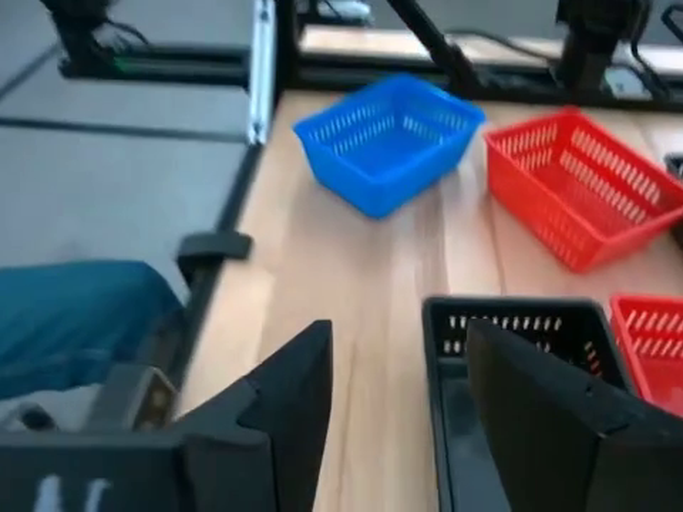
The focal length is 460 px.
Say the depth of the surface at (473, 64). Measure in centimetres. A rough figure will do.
57
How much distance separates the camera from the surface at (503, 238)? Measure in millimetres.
402
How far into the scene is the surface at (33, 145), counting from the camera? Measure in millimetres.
1955
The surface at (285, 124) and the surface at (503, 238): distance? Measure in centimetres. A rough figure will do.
27
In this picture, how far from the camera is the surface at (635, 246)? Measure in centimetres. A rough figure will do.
37
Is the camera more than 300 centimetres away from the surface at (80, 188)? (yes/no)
no
